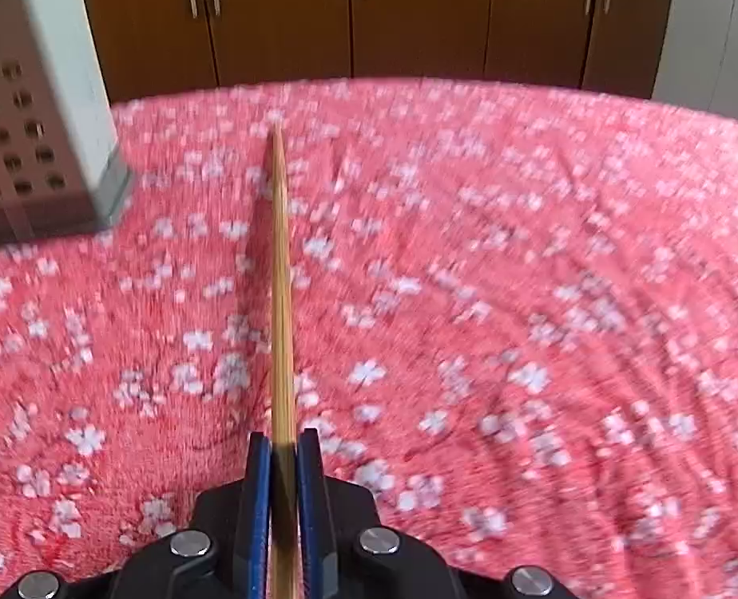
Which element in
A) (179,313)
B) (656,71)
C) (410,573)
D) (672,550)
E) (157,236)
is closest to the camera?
(410,573)

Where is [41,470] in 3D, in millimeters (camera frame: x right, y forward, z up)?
(-102, 124, -55)

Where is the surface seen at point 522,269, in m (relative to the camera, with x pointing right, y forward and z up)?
(0.066, 0.203, 0.013)

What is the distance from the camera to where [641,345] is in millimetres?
176

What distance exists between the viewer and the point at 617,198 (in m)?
0.255

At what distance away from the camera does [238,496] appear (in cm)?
8.6

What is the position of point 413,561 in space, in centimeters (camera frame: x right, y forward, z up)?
(0.8, 6.7, -3.9)

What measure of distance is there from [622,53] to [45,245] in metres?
1.847

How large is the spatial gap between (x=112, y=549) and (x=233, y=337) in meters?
0.084

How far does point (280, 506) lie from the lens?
10.6cm

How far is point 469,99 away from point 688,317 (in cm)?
21.8

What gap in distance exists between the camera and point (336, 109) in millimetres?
302

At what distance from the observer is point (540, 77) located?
1465mm

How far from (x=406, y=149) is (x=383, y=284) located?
11.2 centimetres

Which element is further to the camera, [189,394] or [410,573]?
[189,394]

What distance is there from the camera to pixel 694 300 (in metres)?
0.198

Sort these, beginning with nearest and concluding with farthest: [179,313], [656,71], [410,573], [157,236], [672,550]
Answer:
[410,573], [672,550], [179,313], [157,236], [656,71]

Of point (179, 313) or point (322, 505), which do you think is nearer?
point (322, 505)

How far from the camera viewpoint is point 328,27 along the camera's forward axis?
1.220m

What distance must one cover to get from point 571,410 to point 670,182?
21.8 centimetres

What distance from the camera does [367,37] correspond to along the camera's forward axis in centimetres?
126.5

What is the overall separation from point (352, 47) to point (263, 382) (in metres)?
1.348
